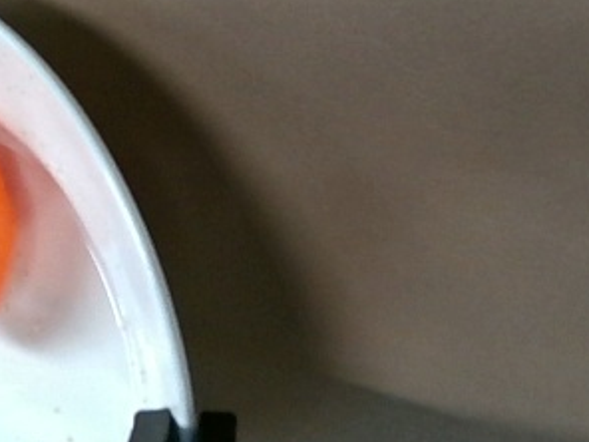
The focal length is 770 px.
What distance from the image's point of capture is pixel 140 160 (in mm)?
185

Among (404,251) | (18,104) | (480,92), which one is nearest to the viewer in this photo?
(480,92)

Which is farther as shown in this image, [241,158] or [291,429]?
[291,429]

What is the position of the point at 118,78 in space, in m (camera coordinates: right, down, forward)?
(-0.042, -0.034, 0.180)

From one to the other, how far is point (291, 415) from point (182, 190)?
0.197 ft

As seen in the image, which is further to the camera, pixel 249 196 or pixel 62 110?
pixel 249 196

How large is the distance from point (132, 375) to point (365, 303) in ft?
0.21

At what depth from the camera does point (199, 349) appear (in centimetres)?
19.8

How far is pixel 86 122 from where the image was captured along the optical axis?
0.470 ft

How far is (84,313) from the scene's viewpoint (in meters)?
0.20

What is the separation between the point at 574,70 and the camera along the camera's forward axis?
12.4 cm

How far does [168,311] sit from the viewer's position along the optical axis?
5.79 inches

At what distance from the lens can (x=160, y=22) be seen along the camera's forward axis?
0.547 feet

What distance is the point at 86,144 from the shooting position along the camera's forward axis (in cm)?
14.5

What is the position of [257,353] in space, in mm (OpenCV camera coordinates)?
(-9, 32, 187)

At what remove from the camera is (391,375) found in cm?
16.7

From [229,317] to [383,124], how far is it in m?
0.07

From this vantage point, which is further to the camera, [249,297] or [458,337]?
[249,297]

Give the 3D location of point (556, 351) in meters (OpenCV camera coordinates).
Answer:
(0.047, 0.023, 0.144)

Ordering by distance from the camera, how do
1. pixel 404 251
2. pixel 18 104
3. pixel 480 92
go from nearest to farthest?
pixel 480 92 → pixel 404 251 → pixel 18 104

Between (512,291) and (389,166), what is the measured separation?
32 millimetres

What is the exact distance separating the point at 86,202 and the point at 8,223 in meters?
0.03

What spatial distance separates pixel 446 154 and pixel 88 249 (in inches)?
3.75
